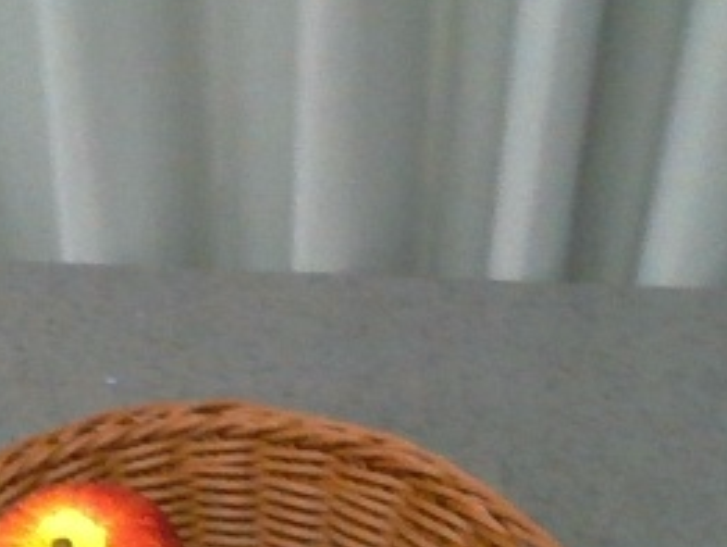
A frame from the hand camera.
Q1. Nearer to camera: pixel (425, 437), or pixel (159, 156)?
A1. pixel (425, 437)

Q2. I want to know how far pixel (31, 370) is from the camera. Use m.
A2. approximately 0.533 meters

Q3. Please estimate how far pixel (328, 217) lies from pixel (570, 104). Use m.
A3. approximately 0.138 meters

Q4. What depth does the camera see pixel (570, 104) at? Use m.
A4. approximately 0.577 meters

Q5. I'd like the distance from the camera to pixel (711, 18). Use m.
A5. approximately 0.561 meters

